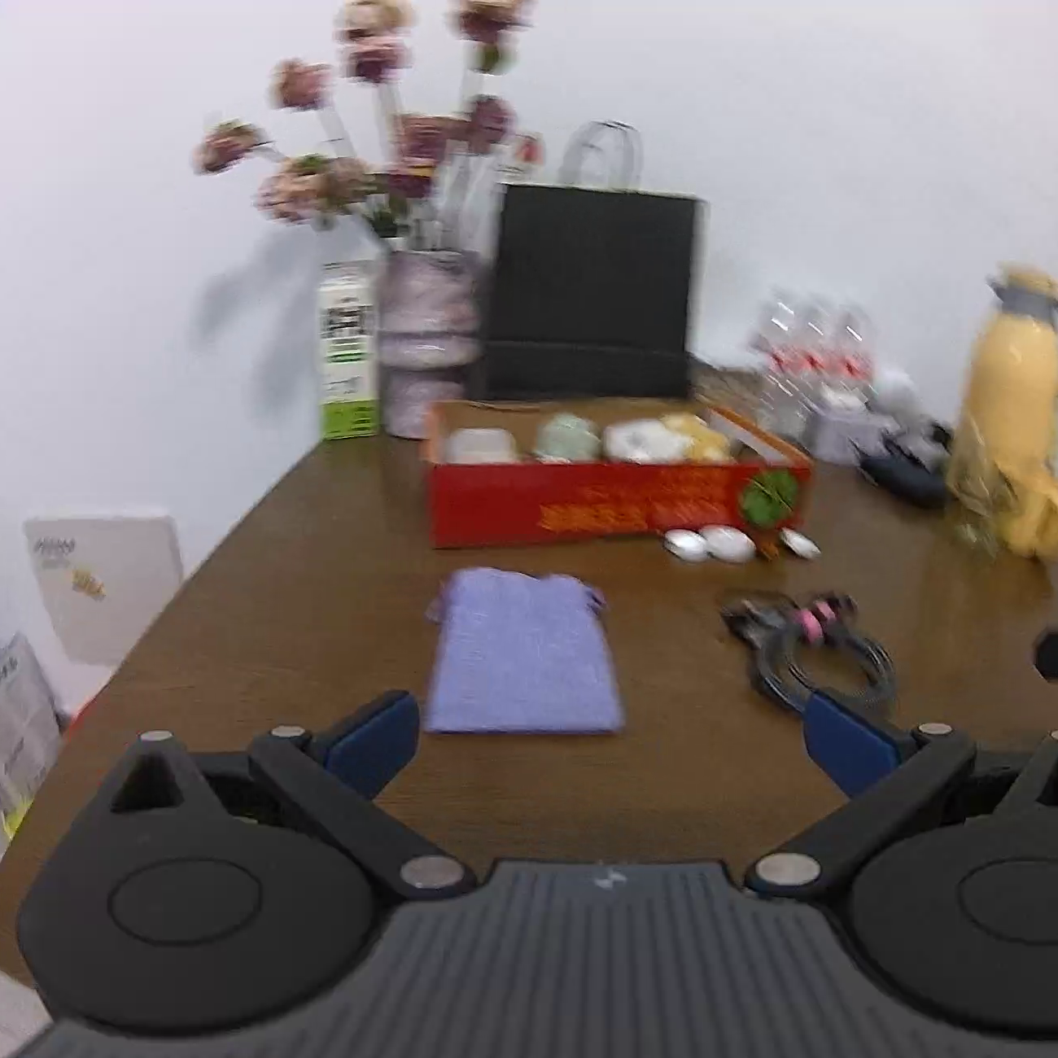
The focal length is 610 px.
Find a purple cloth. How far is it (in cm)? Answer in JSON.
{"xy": [520, 652], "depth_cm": 34.0}
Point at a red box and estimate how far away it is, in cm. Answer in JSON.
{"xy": [479, 504], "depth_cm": 44.8}
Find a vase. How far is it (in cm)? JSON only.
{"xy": [425, 288], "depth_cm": 63.9}
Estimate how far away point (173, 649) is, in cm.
31.0
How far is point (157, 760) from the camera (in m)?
0.071
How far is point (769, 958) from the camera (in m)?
0.046
